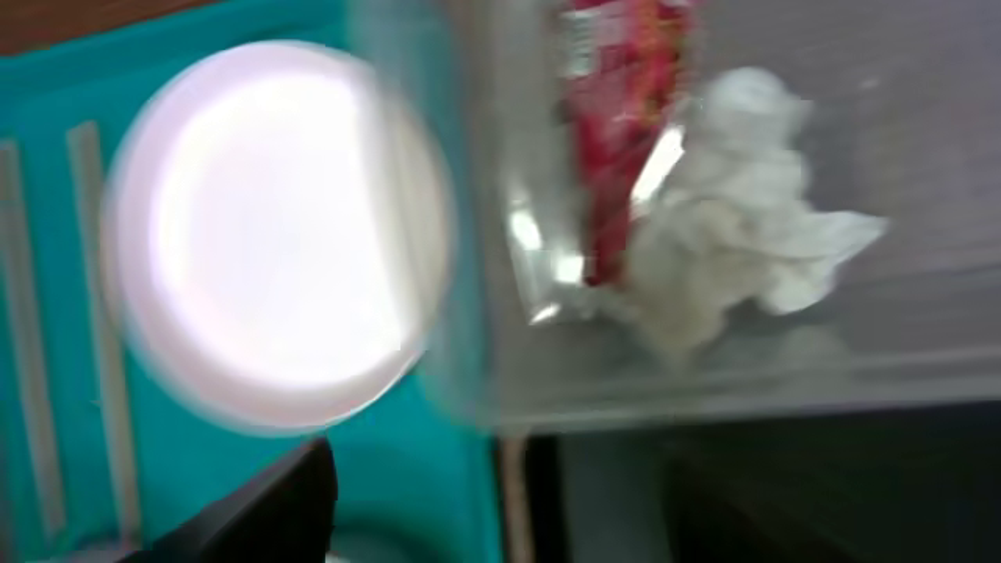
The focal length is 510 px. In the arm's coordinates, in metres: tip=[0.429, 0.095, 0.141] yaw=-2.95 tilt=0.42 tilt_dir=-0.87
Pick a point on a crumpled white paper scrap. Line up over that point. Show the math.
Crumpled white paper scrap: pixel (735, 252)
Spot straight below the gripper: (562, 335)
Error right in the image ~ 0.063 m
Error up in the image ~ 0.040 m
Image right, in the arm's axes = (cos(yaw), sin(yaw)) = (cos(-2.95), sin(-2.95)) = (-0.982, -0.190)
Image up, in the arm's axes = (-sin(yaw), cos(yaw)) = (0.190, -0.982)
Move = error right * image right + error up * image up = 0.063 * (-0.982, -0.190) + 0.040 * (0.190, -0.982) = (-0.054, -0.051) m
Goal = tip + move = (0.429, 0.095) + (-0.054, -0.051) = (0.375, 0.044) m
Length of the move = sqrt((-0.054)**2 + (-0.051)**2) = 0.074 m
Lined up before the move (within 0.02 m)? 0.074 >= 0.02, so no
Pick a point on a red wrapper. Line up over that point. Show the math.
Red wrapper: pixel (626, 125)
Spot straight below the gripper: (562, 335)
Error right in the image ~ 0.025 m
Error up in the image ~ 0.083 m
Image right, in the arm's axes = (cos(yaw), sin(yaw)) = (cos(-2.95), sin(-2.95)) = (-0.982, -0.190)
Image up, in the arm's axes = (-sin(yaw), cos(yaw)) = (0.190, -0.982)
Move = error right * image right + error up * image up = 0.025 * (-0.982, -0.190) + 0.083 * (0.190, -0.982) = (-0.009, -0.086) m
Goal = tip + move = (0.429, 0.095) + (-0.009, -0.086) = (0.420, 0.009) m
Length of the move = sqrt((-0.009)**2 + (-0.086)**2) = 0.086 m
Lined up before the move (within 0.02 m)? 0.086 >= 0.02, so no
